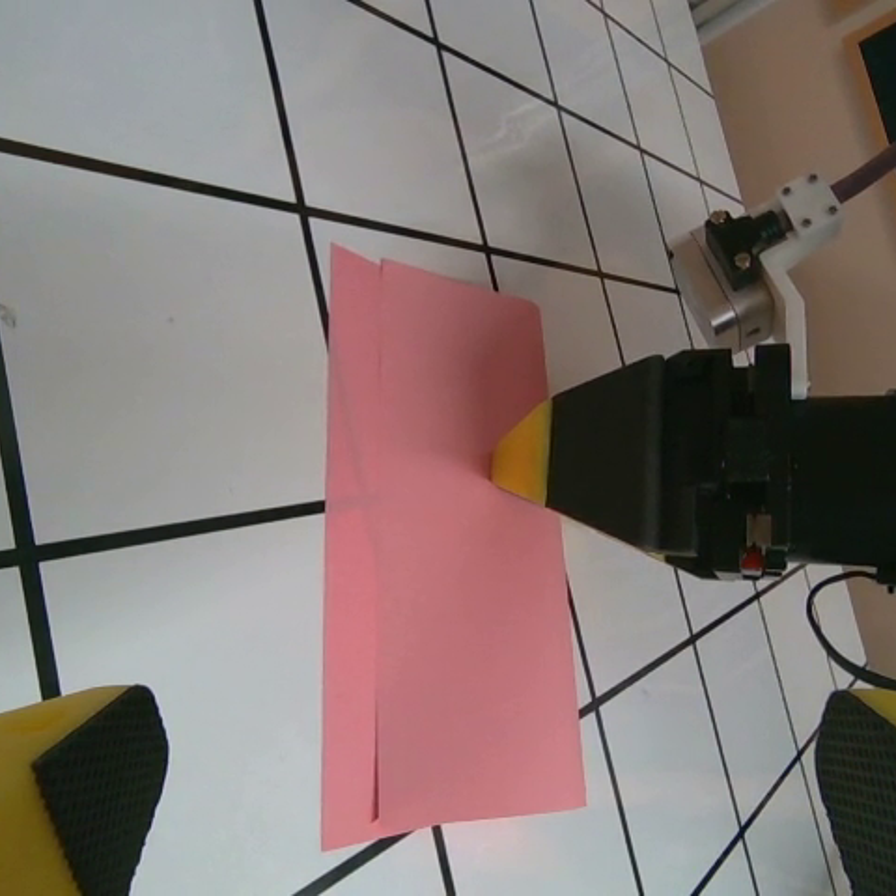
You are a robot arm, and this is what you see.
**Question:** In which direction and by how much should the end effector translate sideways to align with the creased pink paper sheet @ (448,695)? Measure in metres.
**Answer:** left by 0.012 m

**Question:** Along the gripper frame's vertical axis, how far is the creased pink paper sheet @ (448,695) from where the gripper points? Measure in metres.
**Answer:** down by 0.110 m

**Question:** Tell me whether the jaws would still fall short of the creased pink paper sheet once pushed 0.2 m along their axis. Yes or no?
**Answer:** no

